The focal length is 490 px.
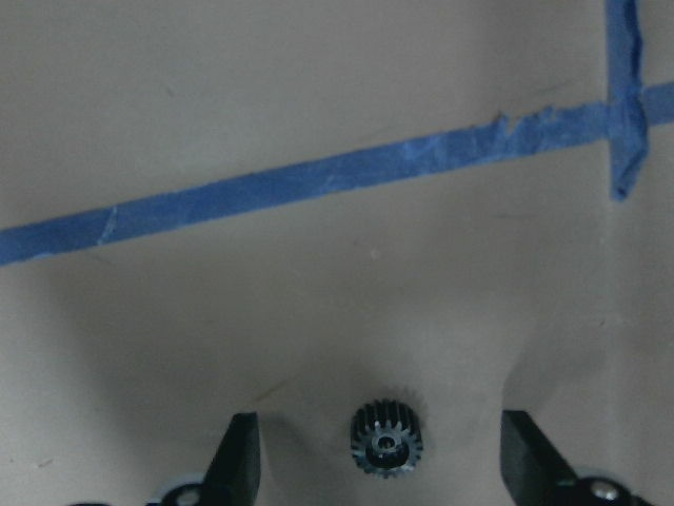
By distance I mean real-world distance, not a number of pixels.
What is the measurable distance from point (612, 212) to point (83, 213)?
14.4 centimetres

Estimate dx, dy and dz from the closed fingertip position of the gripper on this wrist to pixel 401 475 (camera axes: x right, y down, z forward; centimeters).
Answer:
(0.8, 1.6, 0.2)

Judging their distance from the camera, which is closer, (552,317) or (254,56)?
(254,56)

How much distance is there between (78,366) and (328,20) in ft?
0.408

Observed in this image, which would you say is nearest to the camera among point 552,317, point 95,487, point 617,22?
point 617,22

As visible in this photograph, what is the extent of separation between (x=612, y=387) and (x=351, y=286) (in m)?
0.088

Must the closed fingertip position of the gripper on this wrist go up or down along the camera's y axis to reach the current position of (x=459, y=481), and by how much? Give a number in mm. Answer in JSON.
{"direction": "down", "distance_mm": 18}

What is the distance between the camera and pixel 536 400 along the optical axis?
0.498 ft

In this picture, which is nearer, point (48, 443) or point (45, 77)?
point (45, 77)

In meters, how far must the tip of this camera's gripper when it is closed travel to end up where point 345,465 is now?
0.016

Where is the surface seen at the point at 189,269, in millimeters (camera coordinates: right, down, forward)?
(-43, 5, 139)

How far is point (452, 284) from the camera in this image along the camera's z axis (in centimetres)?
13.9

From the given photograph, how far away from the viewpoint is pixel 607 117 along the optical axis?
0.123 metres

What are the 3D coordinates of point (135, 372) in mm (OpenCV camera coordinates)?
(-64, 37, 151)

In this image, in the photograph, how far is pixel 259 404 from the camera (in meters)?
0.154

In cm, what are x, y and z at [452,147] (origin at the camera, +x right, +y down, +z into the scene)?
(2.8, -2.7, 12.6)

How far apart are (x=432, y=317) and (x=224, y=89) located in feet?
0.277

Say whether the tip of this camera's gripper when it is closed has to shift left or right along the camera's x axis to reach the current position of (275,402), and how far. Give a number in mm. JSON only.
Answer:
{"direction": "left", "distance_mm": 33}

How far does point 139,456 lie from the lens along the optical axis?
16.2 centimetres

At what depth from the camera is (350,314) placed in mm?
143

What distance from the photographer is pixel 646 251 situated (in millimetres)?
135

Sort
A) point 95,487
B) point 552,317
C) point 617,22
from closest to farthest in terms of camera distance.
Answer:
point 617,22 < point 552,317 < point 95,487

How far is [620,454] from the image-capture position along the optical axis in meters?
0.159

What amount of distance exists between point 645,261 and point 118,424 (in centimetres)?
16.7

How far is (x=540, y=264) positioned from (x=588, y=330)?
1.06 inches

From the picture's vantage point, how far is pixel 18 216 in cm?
13.4
